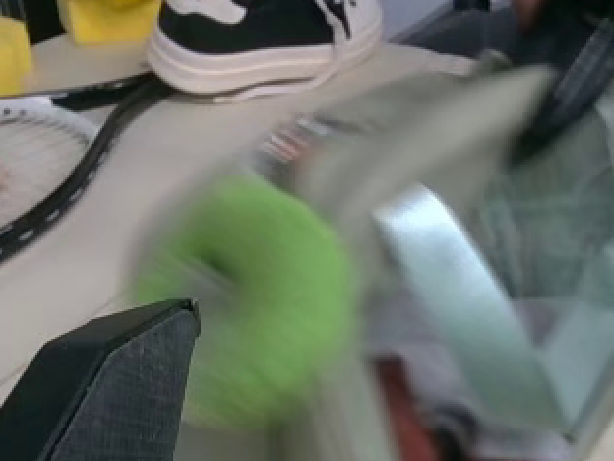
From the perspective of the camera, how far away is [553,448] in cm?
24.0

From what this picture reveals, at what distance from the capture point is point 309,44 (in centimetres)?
74.3

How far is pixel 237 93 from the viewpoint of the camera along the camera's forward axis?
2.376ft

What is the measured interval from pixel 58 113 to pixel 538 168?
49.3 cm

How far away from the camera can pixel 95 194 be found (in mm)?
575

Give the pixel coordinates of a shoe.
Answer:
[252, 4]

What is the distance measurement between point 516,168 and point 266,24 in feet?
1.600

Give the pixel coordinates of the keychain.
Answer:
(252,302)

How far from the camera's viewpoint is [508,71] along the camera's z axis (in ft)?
0.833

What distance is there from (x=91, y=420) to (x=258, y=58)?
0.664 meters

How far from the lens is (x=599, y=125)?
0.873ft

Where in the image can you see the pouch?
(526, 371)

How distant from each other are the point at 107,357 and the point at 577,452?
212 millimetres

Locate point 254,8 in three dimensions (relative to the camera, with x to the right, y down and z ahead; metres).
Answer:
(-0.044, -0.192, 0.694)

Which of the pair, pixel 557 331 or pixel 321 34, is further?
pixel 321 34

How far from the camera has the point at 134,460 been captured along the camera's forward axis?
8.1cm

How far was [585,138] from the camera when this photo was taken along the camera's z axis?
0.869 feet

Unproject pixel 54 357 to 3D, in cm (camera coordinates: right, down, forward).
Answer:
(-2.5, 1.3, 8.1)
